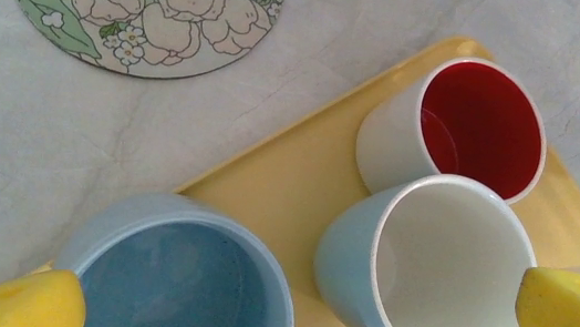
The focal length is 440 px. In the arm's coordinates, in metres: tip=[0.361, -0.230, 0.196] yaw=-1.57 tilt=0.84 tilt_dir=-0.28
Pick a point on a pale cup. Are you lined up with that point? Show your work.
Pale cup: pixel (434, 272)
Going straight down, the gripper lands at: (209, 288)
Gap right in the image ≈ 0.122 m
Gap up in the image ≈ 0.009 m
Image right, in the arm's axes = (cos(yaw), sin(yaw)) = (cos(-1.57), sin(-1.57)) = (0.001, -1.000)
Image up, in the arm's axes = (-sin(yaw), cos(yaw)) = (1.000, 0.001)
Move = gap right × image right + gap up × image up = 0.122 × (0.001, -1.000) + 0.009 × (1.000, 0.001) = (0.009, -0.122) m
Goal = tip + move = (0.361, -0.230) + (0.009, -0.122) = (0.370, -0.352) m
Length of the move = √(0.009² + (-0.122)²) = 0.122 m
Lined up (within 0.02 m)? 0.122 ≥ 0.02, so no
